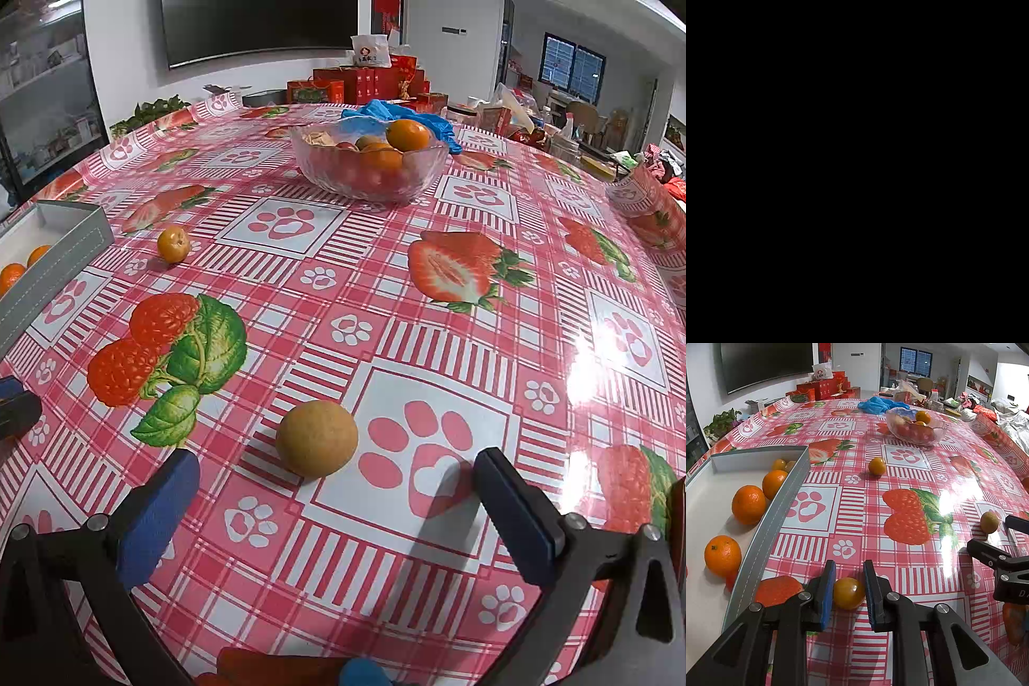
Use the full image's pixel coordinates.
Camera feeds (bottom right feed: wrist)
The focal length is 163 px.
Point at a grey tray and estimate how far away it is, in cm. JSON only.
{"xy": [775, 512], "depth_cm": 13.3}
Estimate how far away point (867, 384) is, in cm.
317.2
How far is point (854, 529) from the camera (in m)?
0.154
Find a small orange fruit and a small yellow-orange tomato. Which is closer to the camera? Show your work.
Small orange fruit: pixel (877, 466), depth ≈ 18.9 cm
Small yellow-orange tomato: pixel (848, 593), depth ≈ 10.2 cm
Comparison: 10.2 < 18.9
Closer to the camera: small yellow-orange tomato
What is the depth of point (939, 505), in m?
0.174
